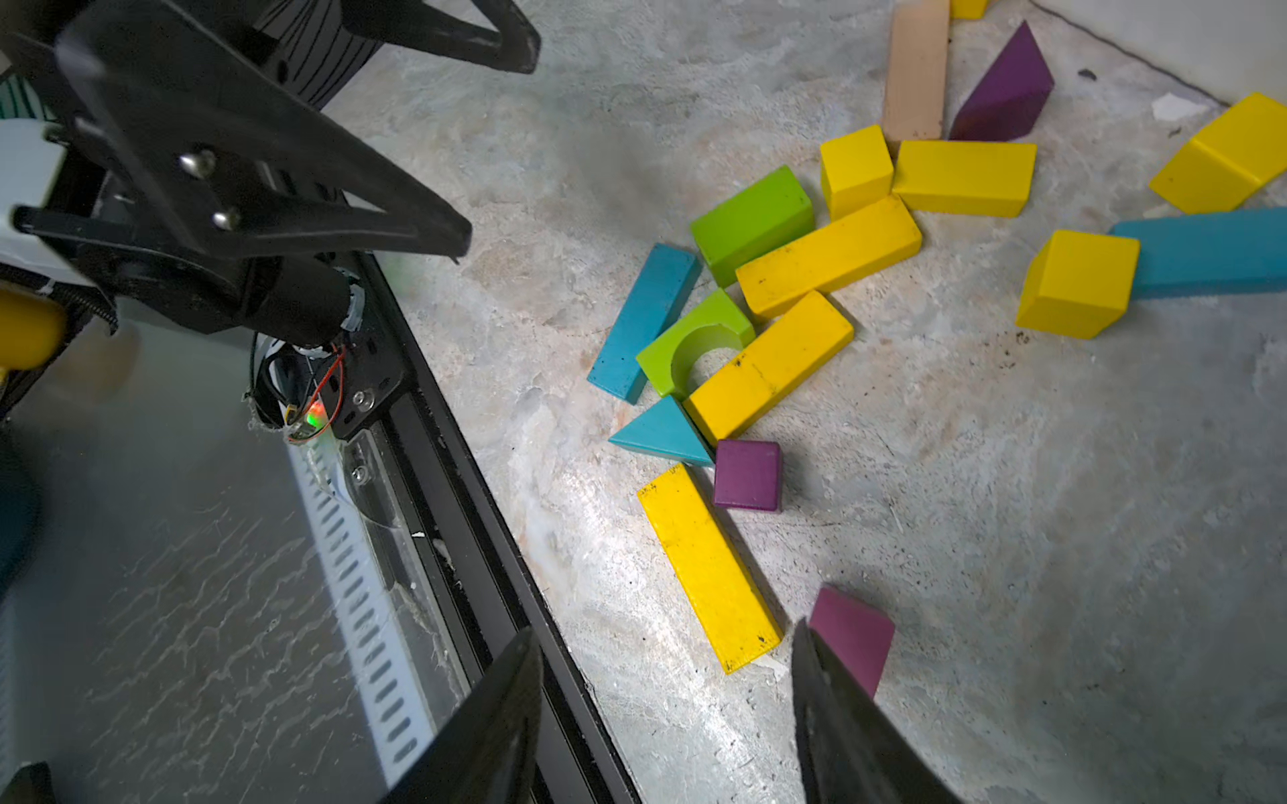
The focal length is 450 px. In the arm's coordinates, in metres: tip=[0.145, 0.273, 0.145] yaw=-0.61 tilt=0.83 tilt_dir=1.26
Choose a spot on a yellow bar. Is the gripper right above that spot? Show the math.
Yellow bar: at (734, 618)
Spot straight below the gripper: (741, 602)
Gap right in the image ≈ -0.004 m
Gap up in the image ≈ -0.006 m
Image right, in the arm's axes = (cos(yaw), sin(yaw)) = (cos(-0.61), sin(-0.61)) = (0.820, -0.573)
Image up, in the arm's axes = (-sin(yaw), cos(yaw)) = (0.573, 0.820)
Move = gap right · image right + gap up · image up = -0.004 · (0.820, -0.573) + (-0.006) · (0.573, 0.820) = (-0.007, -0.003) m
Goal = tip + move = (0.145, 0.273) + (-0.007, -0.003) = (0.138, 0.270) m
Distance to move = √((-0.007)² + (-0.003)²) = 0.008 m
Lined up (within 0.02 m)? 0.008 < 0.02, so yes
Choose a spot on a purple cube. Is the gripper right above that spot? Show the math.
Purple cube: at (748, 461)
Spot straight below the gripper: (741, 602)
Gap right in the image ≈ 0.008 m
Gap up in the image ≈ 0.059 m
Image right, in the arm's axes = (cos(yaw), sin(yaw)) = (cos(-0.61), sin(-0.61)) = (0.820, -0.573)
Image up, in the arm's axes = (-sin(yaw), cos(yaw)) = (0.573, 0.820)
Move = gap right · image right + gap up · image up = 0.008 · (0.820, -0.573) + 0.059 · (0.573, 0.820) = (0.040, 0.044) m
Goal = tip + move = (0.145, 0.273) + (0.040, 0.044) = (0.185, 0.317) m
Distance to move = √(0.040² + 0.044²) = 0.059 m
Lined up (within 0.02 m)? 0.059 ≥ 0.02, so no
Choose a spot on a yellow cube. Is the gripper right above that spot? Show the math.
Yellow cube: at (1074, 297)
Spot straight below the gripper: (741, 602)
Gap right in the image ≈ 0.149 m
Gap up in the image ≈ 0.119 m
Image right, in the arm's axes = (cos(yaw), sin(yaw)) = (cos(-0.61), sin(-0.61)) = (0.820, -0.573)
Image up, in the arm's axes = (-sin(yaw), cos(yaw)) = (0.573, 0.820)
Move = gap right · image right + gap up · image up = 0.149 · (0.820, -0.573) + 0.119 · (0.573, 0.820) = (0.190, 0.012) m
Goal = tip + move = (0.145, 0.273) + (0.190, 0.012) = (0.335, 0.285) m
Distance to move = √(0.190² + 0.012²) = 0.190 m
Lined up (within 0.02 m)? 0.190 ≥ 0.02, so no
